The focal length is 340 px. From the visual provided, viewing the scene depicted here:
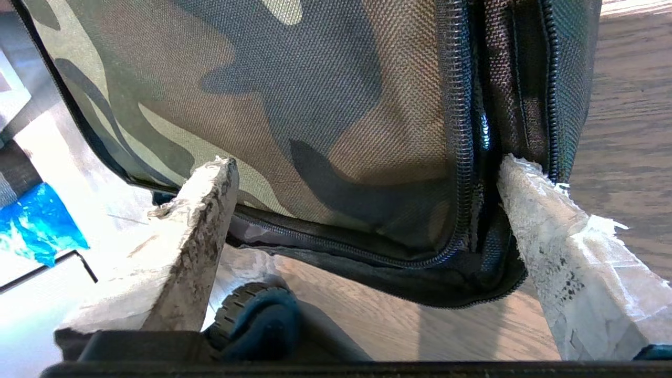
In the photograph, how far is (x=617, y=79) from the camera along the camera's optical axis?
0.633ft

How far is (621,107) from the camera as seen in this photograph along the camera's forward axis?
19.8 cm

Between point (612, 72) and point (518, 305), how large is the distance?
0.675ft

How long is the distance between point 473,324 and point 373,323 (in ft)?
0.51

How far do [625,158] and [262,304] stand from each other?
0.48 m

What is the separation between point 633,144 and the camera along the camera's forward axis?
0.20 m

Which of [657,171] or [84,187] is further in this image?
[84,187]

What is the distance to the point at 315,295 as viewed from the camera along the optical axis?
53.5 centimetres

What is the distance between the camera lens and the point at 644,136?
0.645 feet

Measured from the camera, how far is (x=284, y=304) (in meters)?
0.55

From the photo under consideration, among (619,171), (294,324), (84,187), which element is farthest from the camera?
(84,187)

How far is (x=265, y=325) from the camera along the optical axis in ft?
1.69

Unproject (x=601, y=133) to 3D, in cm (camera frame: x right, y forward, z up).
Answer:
(16.5, 20.9, 3.7)

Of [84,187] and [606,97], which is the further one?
[84,187]

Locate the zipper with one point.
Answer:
[465, 157]

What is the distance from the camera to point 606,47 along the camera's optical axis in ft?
0.62

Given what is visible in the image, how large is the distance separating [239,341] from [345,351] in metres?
0.17

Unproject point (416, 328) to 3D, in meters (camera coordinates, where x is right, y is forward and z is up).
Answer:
(0.096, 0.417, -0.169)
